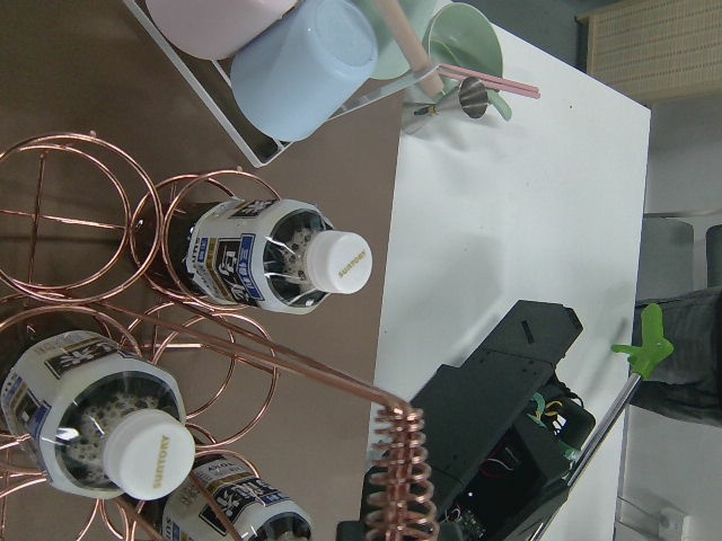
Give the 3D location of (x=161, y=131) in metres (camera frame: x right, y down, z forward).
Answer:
(-0.158, -0.113, 0.415)

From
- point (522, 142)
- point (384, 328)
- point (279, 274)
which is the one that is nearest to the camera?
point (279, 274)

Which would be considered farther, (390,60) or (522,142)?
(522,142)

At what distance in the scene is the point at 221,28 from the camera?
321 millimetres

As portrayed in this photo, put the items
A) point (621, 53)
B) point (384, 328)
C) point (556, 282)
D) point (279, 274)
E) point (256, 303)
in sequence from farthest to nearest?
point (621, 53) > point (556, 282) > point (384, 328) > point (256, 303) > point (279, 274)

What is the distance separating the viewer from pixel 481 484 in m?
0.602

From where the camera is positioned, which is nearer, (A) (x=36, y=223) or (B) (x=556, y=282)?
(A) (x=36, y=223)

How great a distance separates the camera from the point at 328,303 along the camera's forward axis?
0.507m

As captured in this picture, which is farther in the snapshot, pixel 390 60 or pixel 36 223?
pixel 390 60

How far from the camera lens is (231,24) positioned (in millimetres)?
315

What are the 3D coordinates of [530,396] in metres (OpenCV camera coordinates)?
(0.194, 0.141, 0.602)

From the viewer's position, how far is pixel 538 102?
82.6 centimetres

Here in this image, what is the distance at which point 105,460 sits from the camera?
0.224 meters

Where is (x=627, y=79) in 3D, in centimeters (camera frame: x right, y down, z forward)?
(100.6, -73.5, 197.8)

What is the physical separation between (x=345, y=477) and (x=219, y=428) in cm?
14.8

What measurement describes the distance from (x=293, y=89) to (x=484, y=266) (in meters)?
0.500

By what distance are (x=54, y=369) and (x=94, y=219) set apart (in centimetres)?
16.6

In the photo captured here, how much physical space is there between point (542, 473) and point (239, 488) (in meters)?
0.379

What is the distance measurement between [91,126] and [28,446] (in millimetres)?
237

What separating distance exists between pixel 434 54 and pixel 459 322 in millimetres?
364

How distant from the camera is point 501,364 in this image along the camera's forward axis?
65.9 cm

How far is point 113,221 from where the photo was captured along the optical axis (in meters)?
0.399

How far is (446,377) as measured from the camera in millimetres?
694
